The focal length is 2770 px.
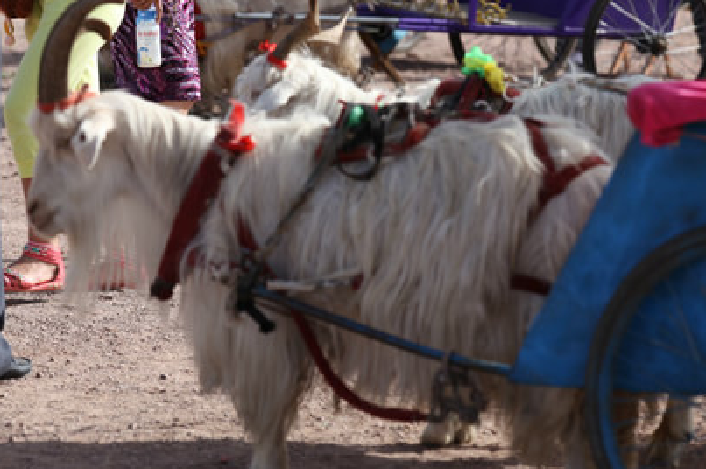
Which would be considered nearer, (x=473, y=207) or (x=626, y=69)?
(x=473, y=207)

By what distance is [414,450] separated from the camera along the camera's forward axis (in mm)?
8666

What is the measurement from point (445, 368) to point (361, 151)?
0.70 metres

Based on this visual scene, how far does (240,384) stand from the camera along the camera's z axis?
7.41 metres

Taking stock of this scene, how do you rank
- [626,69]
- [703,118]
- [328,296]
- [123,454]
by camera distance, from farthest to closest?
[626,69], [123,454], [328,296], [703,118]

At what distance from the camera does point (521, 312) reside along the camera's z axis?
6958 millimetres

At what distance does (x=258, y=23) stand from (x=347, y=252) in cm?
976

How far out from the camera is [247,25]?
16.8 m

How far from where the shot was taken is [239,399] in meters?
7.45

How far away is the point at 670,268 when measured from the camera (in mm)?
6138

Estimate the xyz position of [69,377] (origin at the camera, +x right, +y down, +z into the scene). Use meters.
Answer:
(-1.02, 0.51, 9.93)

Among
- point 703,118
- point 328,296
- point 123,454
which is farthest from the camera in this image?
point 123,454

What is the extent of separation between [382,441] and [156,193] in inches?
65.1

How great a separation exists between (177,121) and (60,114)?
41cm

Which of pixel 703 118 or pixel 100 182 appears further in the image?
pixel 100 182

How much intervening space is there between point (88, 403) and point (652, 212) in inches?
139

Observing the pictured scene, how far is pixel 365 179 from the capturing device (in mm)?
7140

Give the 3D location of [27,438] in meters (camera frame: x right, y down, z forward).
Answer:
(-1.03, 0.65, 8.76)

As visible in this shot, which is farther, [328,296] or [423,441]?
[423,441]

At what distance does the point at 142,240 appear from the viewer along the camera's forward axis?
7.66 meters

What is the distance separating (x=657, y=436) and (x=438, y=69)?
1436cm

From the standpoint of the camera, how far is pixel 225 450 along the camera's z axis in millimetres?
8579

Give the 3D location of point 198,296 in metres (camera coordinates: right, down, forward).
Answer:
(-0.41, 0.17, 7.43)
